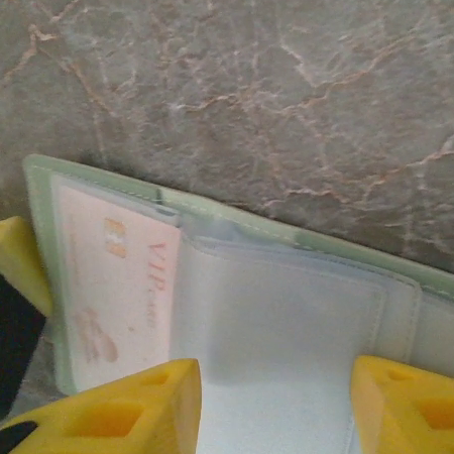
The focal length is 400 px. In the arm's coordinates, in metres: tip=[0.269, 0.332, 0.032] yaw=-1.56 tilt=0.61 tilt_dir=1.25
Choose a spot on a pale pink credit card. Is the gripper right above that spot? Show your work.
Pale pink credit card: pixel (119, 251)
Where the gripper would land: (293, 357)
Offset right in the image ≈ -0.061 m
Offset up in the image ≈ 0.019 m
Image right, in the arm's axes = (cos(yaw), sin(yaw)) = (cos(-1.56), sin(-1.56)) = (0.011, -1.000)
Image up, in the arm's axes = (-sin(yaw), cos(yaw)) = (1.000, 0.011)
Move = offset right × image right + offset up × image up = -0.061 × (0.011, -1.000) + 0.019 × (1.000, 0.011) = (0.018, 0.061) m
Target = tip + move = (0.269, 0.332) + (0.018, 0.061) = (0.287, 0.393) m
Length of the move = √(0.018² + 0.061²) = 0.064 m
Lined up (within 0.02 m)? 0.064 ≥ 0.02, so no
